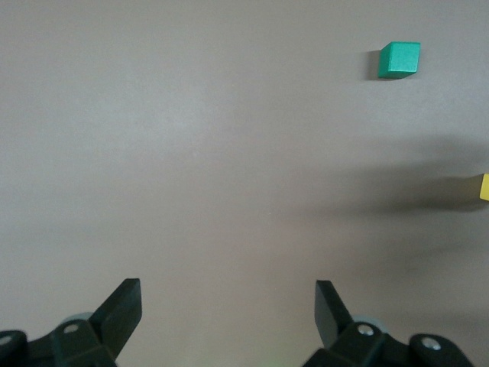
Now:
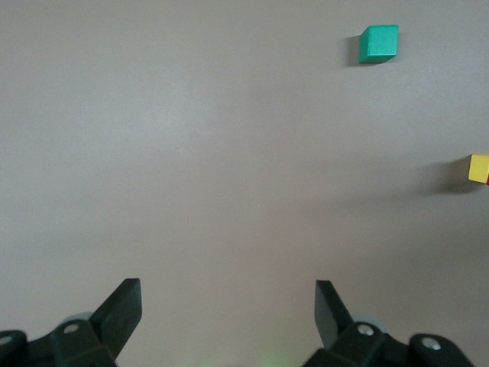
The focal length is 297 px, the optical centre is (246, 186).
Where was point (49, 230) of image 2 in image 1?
[55, 227]
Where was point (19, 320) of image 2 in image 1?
[18, 319]
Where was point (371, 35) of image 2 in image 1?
[393, 51]
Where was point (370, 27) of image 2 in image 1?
[392, 43]
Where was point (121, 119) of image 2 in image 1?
[136, 119]
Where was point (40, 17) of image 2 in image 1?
[62, 14]
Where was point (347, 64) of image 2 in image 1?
[366, 78]
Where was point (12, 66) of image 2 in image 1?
[29, 61]
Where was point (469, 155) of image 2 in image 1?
[481, 174]
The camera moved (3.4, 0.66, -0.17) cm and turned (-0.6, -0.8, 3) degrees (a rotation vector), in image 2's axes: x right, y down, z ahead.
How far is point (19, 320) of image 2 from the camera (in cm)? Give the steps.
Same point in image 1: (18, 319)
Lens distortion: small
With the camera's turn undone = (18, 319) rotated by (0.6, 0.8, -3) degrees = (33, 325)
Shift in x = 33 - 19 = 14 px
Pixels from centre = 33 - 246 = -213 px
Depth = (focal length · move right - pixels from centre · move ahead) / shift = (297 · 3.4 - (-213) · (-0.17)) / 14 = (1009.8 - 36.21) / 14 = 973.59 / 14 = 69.5 cm
